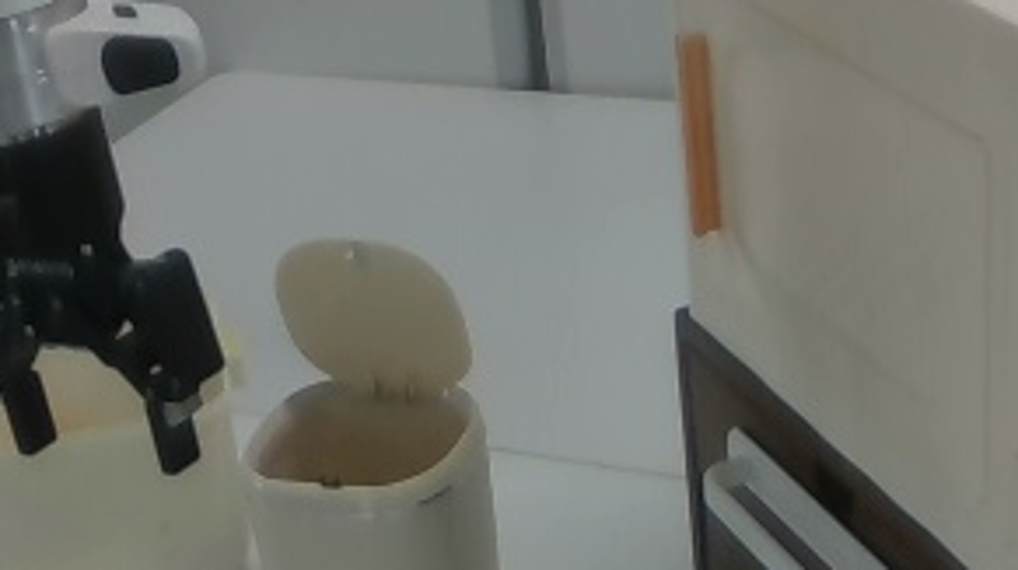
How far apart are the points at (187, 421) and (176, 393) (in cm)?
1.9
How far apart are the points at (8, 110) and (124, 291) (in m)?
0.10
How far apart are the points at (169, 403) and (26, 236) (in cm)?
9.7
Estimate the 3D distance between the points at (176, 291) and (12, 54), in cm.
12.1
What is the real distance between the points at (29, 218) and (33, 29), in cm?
8.1
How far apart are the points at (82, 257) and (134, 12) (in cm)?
10.8
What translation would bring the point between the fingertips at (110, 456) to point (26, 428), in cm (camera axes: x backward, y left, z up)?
-1.3, 4.2, 1.4
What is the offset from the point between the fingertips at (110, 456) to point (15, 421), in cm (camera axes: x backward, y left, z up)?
-0.8, 4.6, 1.7
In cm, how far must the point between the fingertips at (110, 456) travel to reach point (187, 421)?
6.1
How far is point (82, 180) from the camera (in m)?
0.92
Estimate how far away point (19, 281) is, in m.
0.96
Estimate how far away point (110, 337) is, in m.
0.94
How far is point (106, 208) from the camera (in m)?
0.93
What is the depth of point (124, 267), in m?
0.93
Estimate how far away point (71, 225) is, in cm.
91.9
